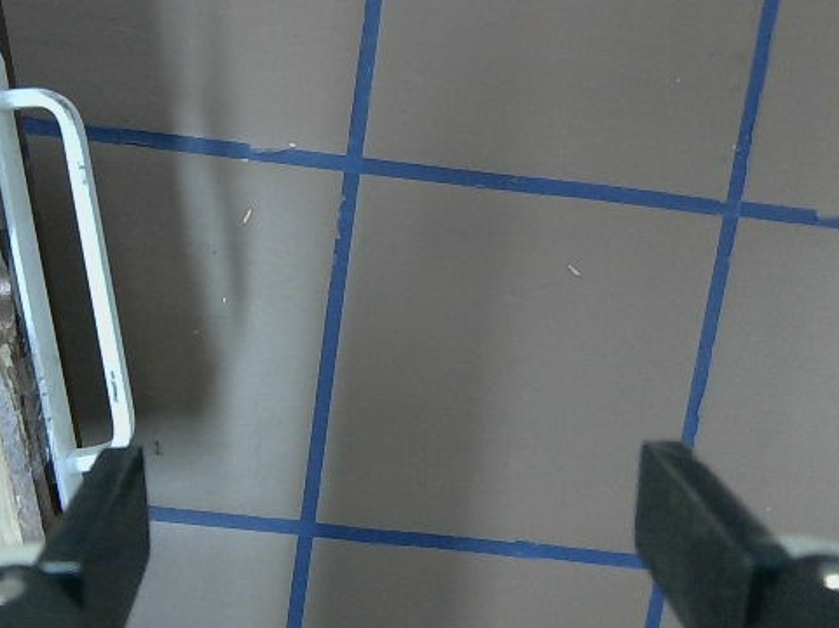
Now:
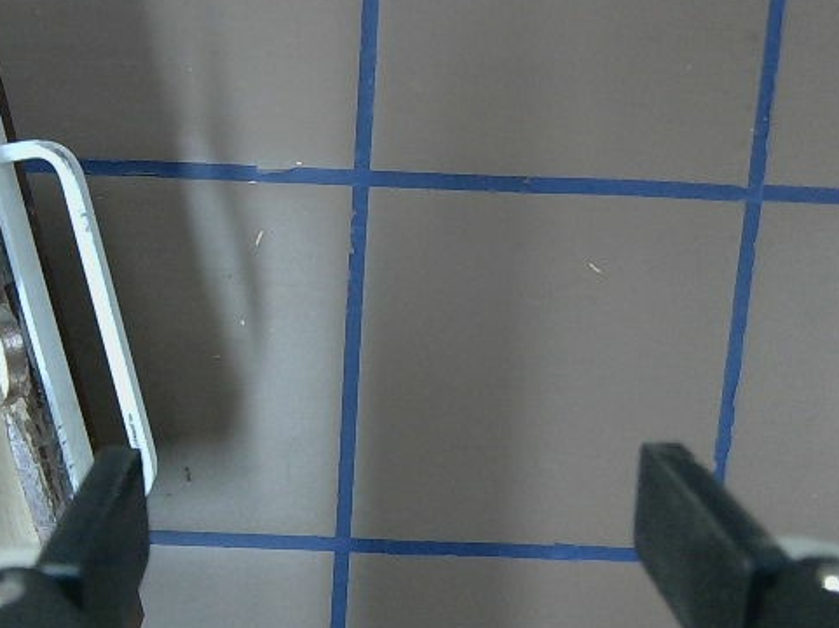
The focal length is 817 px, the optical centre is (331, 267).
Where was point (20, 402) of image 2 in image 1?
[3, 348]
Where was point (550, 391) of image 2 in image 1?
[522, 388]
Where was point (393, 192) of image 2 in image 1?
[382, 181]
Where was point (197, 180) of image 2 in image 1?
[191, 154]
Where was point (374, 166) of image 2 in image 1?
[366, 154]
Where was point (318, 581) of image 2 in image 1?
[279, 564]
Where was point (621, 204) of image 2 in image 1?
[604, 210]
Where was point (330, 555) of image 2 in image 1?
[293, 538]
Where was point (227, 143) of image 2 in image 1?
[223, 120]
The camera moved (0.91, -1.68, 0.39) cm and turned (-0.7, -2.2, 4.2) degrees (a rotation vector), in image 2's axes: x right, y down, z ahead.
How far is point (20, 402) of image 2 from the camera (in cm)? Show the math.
Match in image 1: (3, 348)
Lens distortion: small
Corrected for the turn = (3, 348) rotated by (0.7, 2.2, -4.2) degrees = (46, 359)
Parallax in y = 359 - 402 = -43 px
Pixels from centre = 359 - 267 = 92 px
Depth = (focal length * move down - pixels from centre * move ahead) / parallax = (817 * (-1.68) - 92 * 0.39) / (-43) = (-1372.56 - 35.88) / (-43) = -1408.44 / (-43) = 32.8 cm
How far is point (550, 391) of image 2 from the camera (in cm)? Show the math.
Match in image 1: (522, 388)
Lens distortion: small
Corrected for the turn = (522, 388) rotated by (0.7, 2.2, -4.2) degrees = (563, 363)
Parallax in y = 363 - 391 = -28 px
Pixels from centre = 363 - 267 = 96 px
Depth = (focal length * move down - pixels from centre * move ahead) / parallax = (817 * (-1.68) - 96 * 0.39) / (-28) = (-1372.56 - 37.44) / (-28) = -1410 / (-28) = 50.4 cm
